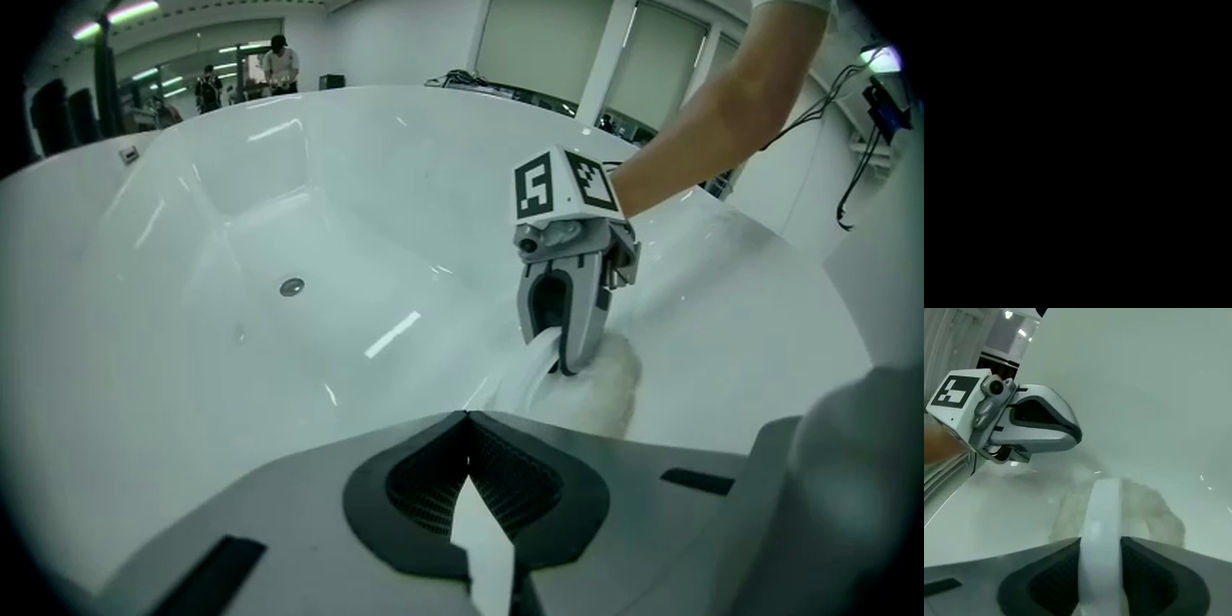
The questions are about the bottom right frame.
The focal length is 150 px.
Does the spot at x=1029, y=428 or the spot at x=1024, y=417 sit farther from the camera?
spot at x=1024, y=417
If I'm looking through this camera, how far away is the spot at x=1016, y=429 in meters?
0.178
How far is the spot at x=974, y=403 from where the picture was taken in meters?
0.176
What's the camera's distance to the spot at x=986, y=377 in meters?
0.181
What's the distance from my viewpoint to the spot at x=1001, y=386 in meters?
0.186
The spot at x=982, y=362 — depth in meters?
2.673
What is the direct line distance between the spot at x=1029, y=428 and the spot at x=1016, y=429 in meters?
0.018
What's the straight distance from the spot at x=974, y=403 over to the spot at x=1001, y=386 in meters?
0.040
